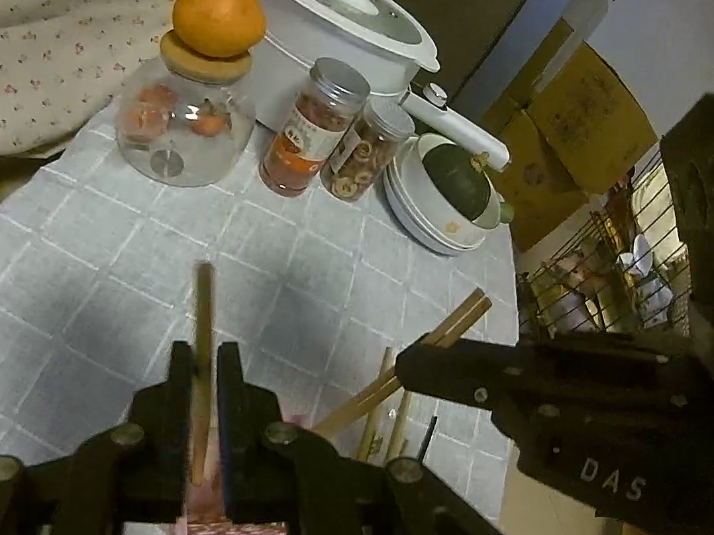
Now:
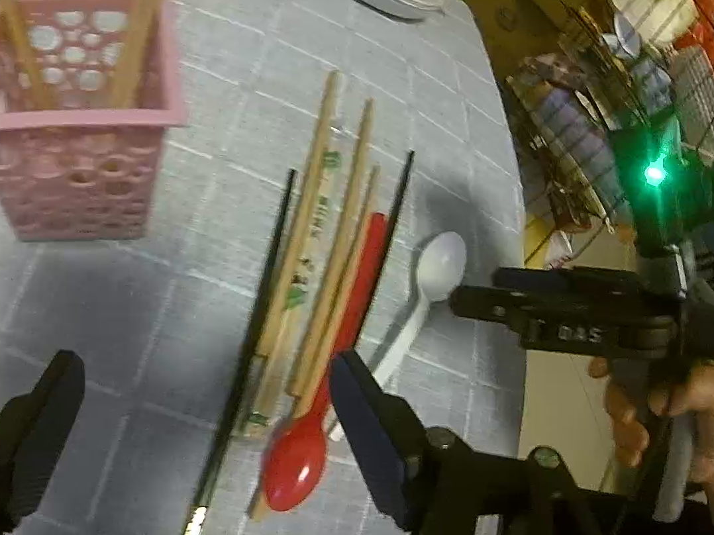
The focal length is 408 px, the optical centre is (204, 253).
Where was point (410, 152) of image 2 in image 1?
[435, 417]
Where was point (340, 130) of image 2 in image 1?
[387, 412]
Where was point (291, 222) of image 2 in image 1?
hidden
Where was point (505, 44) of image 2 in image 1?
[528, 198]
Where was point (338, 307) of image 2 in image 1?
out of view
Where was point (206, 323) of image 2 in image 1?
out of view
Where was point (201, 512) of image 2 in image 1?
out of view
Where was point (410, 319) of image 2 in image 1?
out of view
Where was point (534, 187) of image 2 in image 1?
hidden
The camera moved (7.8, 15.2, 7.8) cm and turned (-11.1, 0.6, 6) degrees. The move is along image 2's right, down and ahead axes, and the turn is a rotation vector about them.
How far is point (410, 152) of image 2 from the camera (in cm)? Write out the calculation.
In image 1: (435, 417)
Lens distortion: too large to triangulate
Depth by eye: about 28.7 cm
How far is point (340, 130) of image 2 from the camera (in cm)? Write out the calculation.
In image 1: (387, 412)
Lens distortion: too large to triangulate
Depth by eye: about 27.8 cm
